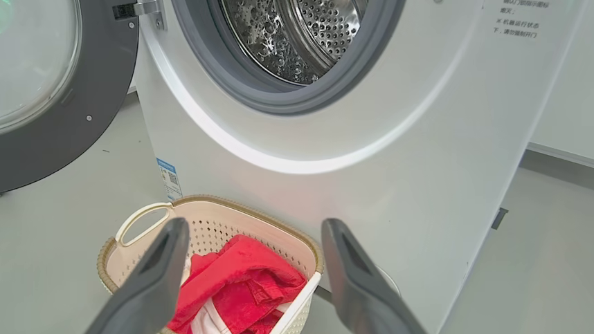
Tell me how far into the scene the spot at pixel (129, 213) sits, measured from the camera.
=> 0.724 m.
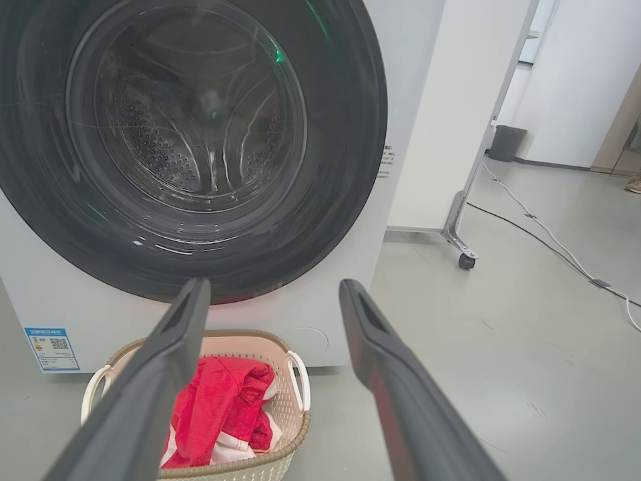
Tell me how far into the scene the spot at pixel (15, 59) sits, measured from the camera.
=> 0.295 m.
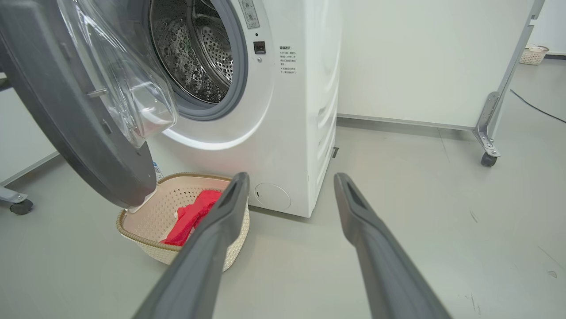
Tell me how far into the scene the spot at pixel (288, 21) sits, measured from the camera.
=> 0.333 m.
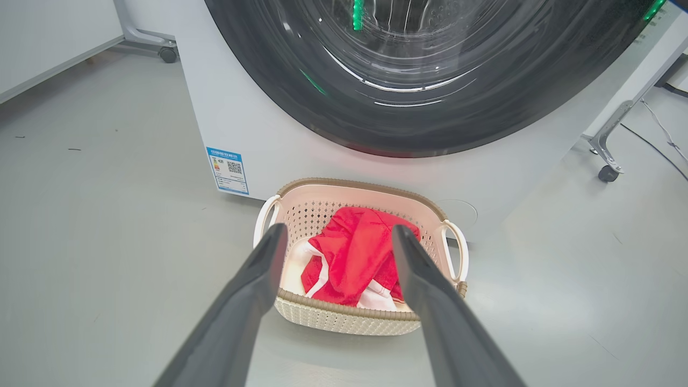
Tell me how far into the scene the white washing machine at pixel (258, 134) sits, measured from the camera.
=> 0.414 m.
